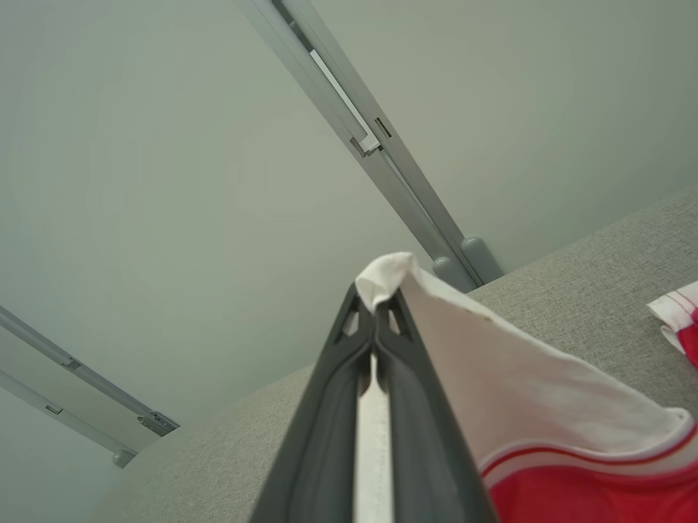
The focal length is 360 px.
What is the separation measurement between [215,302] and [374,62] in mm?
518

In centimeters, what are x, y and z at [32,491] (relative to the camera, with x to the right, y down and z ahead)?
(-63.4, 46.1, 69.8)

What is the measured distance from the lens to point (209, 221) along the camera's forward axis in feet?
2.021

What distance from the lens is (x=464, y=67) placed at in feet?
1.473

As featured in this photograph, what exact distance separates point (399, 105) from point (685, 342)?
1.391 ft

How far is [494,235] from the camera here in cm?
57.5

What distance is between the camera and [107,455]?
83.0 cm

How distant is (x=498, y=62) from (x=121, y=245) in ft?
2.244

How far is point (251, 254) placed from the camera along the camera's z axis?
643mm

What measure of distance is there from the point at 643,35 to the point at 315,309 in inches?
24.45

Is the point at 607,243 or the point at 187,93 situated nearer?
the point at 607,243

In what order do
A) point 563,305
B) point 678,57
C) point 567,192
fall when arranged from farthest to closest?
point 567,192
point 678,57
point 563,305

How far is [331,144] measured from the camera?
1.726ft

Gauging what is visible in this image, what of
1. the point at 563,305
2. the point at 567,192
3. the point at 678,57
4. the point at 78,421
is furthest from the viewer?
the point at 78,421

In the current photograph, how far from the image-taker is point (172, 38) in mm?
470

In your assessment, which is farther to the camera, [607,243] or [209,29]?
[209,29]

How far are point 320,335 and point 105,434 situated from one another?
597 mm

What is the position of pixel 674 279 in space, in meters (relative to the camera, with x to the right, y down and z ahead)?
(0.193, 0.011, 0.200)

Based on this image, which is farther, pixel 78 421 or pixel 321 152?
pixel 78 421

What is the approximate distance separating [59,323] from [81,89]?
0.543 meters

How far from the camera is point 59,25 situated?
470 mm

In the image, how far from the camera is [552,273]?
27.1 centimetres

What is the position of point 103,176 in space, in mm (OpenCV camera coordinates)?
(-405, -140, 593)
